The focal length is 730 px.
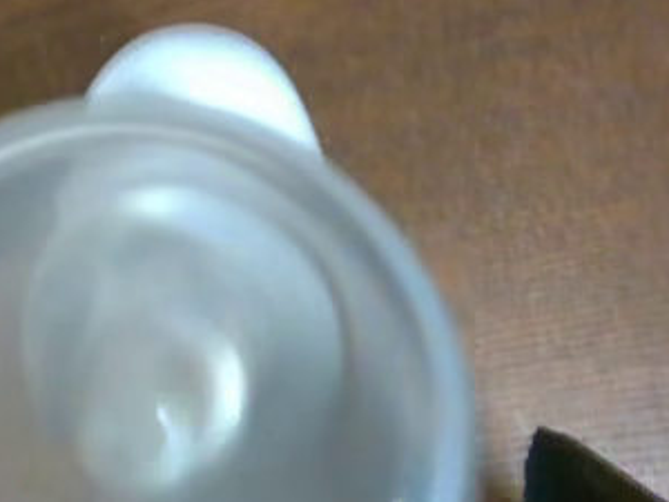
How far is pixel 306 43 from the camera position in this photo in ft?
0.550

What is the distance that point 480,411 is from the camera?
0.179m

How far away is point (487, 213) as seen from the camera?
0.175 metres

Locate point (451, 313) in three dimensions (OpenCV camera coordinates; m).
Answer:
(0.026, 0.014, 0.176)

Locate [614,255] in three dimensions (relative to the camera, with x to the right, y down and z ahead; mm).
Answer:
(62, 1, 180)

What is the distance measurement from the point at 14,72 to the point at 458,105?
104mm

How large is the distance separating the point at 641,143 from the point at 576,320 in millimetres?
42

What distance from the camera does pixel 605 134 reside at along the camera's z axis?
177mm

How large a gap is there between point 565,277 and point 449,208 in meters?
0.030

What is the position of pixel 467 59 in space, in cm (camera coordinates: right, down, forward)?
(2.9, -4.4, 17.3)

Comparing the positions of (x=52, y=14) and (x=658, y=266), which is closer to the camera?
(x=52, y=14)

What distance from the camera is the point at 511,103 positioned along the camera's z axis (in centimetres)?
17.4

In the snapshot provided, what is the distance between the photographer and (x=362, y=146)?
0.560 ft

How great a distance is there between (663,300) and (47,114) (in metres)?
0.147

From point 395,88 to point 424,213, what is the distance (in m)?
0.029

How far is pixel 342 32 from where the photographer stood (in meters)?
0.169

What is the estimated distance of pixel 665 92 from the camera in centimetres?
17.9

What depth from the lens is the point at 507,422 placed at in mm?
179

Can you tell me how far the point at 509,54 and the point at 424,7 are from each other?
2.2 cm
